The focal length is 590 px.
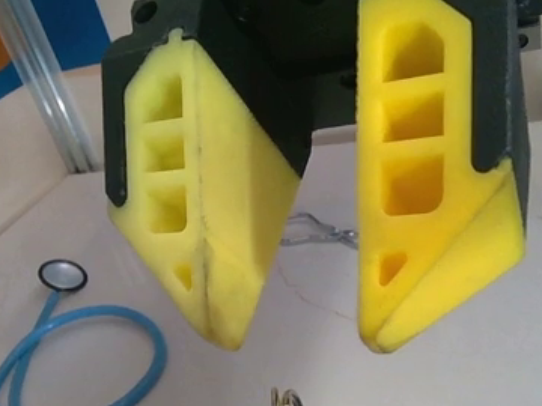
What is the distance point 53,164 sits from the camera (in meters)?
0.889

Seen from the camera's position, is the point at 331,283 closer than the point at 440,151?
No

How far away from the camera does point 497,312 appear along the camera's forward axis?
392 millimetres

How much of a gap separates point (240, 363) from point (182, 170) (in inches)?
12.44

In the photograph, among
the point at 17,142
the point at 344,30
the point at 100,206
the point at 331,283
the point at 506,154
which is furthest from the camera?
the point at 17,142

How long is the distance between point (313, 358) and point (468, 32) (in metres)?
0.326

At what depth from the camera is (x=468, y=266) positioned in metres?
0.102

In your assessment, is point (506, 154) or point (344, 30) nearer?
point (506, 154)

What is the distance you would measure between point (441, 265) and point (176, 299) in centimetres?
5.2

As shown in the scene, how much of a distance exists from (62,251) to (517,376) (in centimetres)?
48.3

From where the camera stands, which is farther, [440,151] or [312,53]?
[312,53]

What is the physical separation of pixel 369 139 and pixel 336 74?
59mm

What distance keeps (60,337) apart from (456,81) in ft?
1.543

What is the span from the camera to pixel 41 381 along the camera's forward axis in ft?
1.482

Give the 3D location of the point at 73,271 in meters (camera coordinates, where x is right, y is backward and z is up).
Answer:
(-0.192, -0.571, -0.067)

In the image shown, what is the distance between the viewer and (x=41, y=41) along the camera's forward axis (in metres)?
0.845

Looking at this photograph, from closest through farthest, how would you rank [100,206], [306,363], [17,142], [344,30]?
[344,30] → [306,363] → [100,206] → [17,142]

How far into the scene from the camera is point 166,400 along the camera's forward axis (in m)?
0.397

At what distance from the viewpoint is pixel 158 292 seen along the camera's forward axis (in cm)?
52.1

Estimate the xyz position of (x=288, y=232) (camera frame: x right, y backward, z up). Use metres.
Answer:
(0.016, -0.554, -0.028)

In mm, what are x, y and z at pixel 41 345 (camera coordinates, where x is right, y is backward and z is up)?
(-197, -496, -122)

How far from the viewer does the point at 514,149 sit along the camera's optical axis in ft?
0.315

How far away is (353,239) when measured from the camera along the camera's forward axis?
0.512 m
